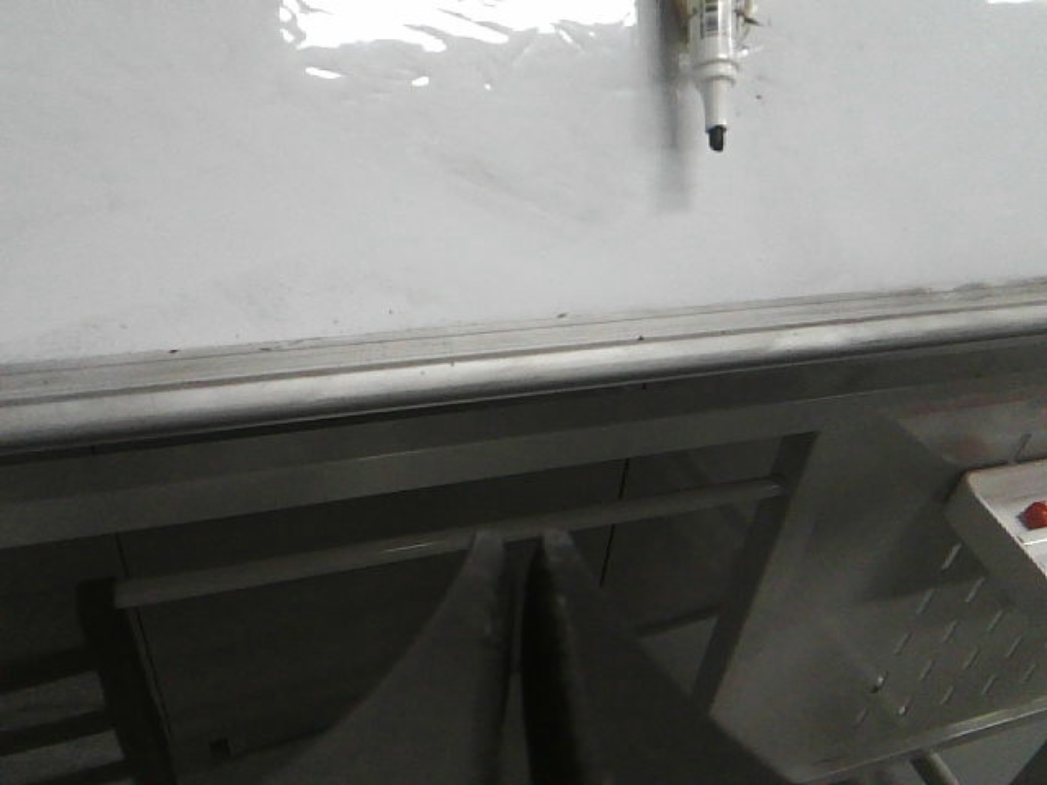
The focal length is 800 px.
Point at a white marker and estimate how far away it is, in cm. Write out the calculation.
Location: (717, 72)
Edge pixels: (694, 76), (735, 76)
Span in the image = 735 - 694 = 41 px
Physical span ≈ 1.3 cm
Depth = focal length × physical span / span in the image = 800 × 1.3 / 41 = 25.4 cm
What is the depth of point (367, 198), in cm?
22.4
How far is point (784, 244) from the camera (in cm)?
26.2
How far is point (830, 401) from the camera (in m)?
0.291
